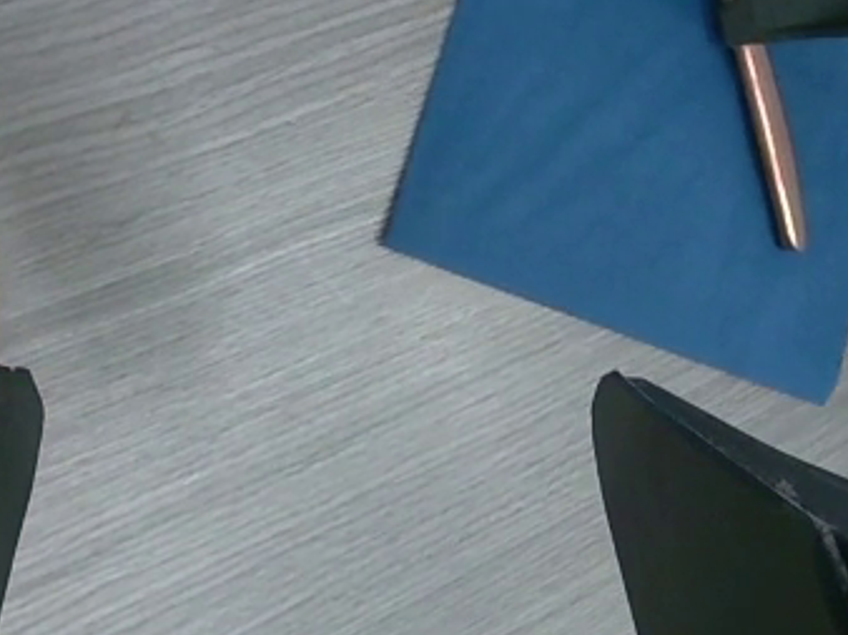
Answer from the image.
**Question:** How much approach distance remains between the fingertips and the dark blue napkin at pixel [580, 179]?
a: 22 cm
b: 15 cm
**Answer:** b

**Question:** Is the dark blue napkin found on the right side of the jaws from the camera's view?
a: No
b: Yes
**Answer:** b

